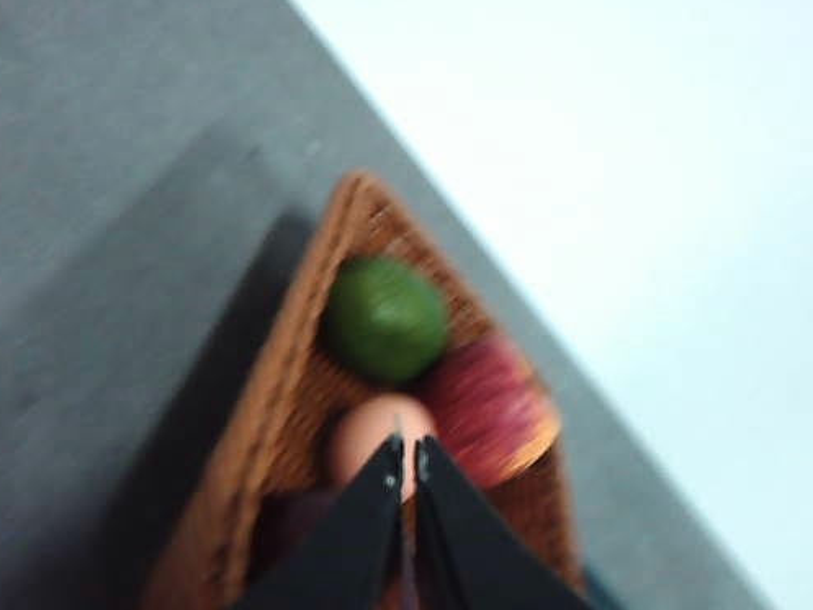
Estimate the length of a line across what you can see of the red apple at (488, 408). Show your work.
Real span ≈ 7.0 cm
Edges: (450, 351), (527, 466)
Span in pixels = √((527 - 450)² + (466 - 351)²) = 138 px
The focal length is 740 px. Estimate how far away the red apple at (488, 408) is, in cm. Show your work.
Distance from the camera = focal length × real span / span in pixels = 740 × 7.0 / 138 = 37.5 cm
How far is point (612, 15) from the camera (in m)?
0.671
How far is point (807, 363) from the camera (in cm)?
82.4
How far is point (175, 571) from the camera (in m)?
0.200
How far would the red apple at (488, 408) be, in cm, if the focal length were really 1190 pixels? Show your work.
Distance from the camera = focal length × real span / span in pixels = 1190 × 7.0 / 138 = 60.4 cm
